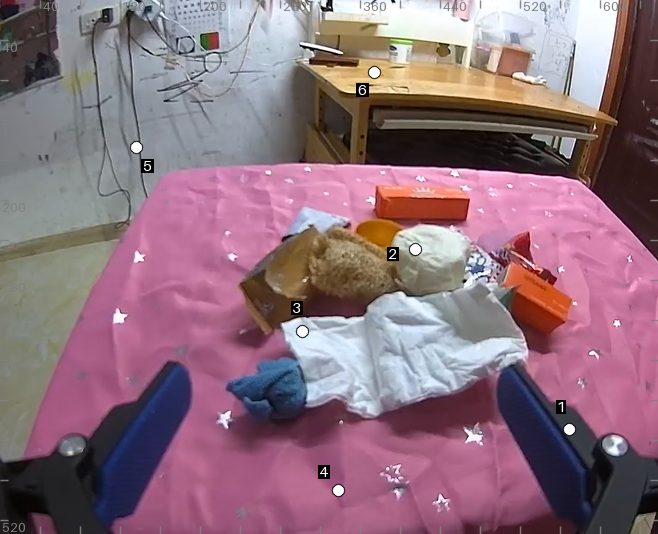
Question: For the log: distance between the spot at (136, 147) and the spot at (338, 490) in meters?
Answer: 1.591 m

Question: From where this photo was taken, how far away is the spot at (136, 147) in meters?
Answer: 1.372 m

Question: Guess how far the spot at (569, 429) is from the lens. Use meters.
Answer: 0.070 m

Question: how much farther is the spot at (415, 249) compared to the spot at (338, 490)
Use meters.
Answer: 0.080 m

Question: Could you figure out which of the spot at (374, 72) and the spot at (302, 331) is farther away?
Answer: The spot at (374, 72)

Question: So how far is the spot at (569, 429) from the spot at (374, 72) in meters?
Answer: 1.198 m

